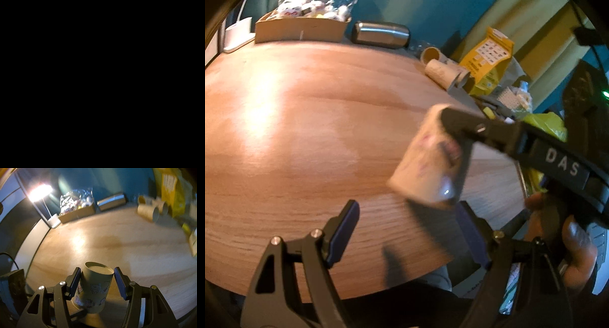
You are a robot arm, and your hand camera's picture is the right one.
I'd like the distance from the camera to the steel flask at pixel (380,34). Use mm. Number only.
305
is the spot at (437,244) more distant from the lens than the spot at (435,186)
yes
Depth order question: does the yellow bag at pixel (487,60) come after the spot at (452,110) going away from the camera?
yes
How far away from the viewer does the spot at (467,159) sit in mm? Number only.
124
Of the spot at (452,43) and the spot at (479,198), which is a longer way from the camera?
spot at (452,43)
